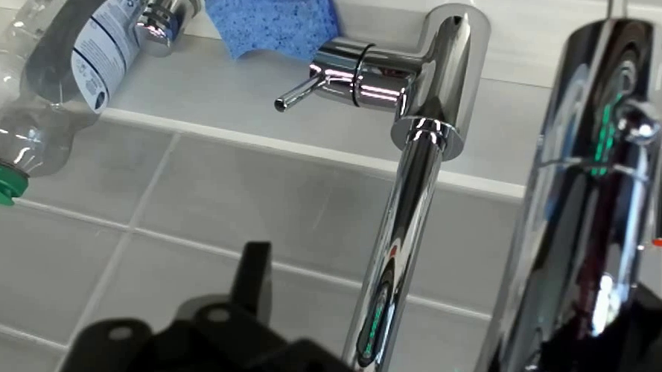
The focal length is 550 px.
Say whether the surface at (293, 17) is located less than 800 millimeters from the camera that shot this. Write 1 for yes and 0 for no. 1
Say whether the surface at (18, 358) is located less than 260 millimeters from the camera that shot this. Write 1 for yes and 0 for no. 0
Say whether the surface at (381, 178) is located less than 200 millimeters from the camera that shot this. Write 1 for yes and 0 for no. 0
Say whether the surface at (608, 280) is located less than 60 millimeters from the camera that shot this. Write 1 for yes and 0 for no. 0
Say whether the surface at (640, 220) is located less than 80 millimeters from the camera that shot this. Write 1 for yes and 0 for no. 0
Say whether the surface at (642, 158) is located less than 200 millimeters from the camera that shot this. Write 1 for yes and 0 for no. 1
